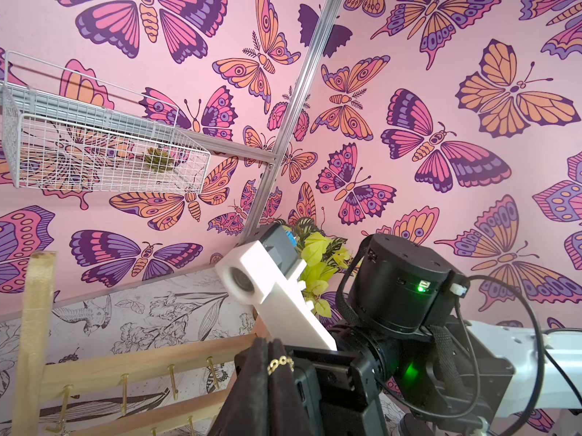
Seen from the camera, pixel (235,132) lies at a depth of 70 centimeters.
Pixel (407,313) is farther from the camera than pixel (346,360) by 4 centimeters.
Between pixel (391,72) and pixel (494,170), the distance is 34 centimeters.
The distance between the lens and pixel (162,258) is 70 centimeters.
Seen from the camera, pixel (465,155) lies at a depth of 61 centimeters.
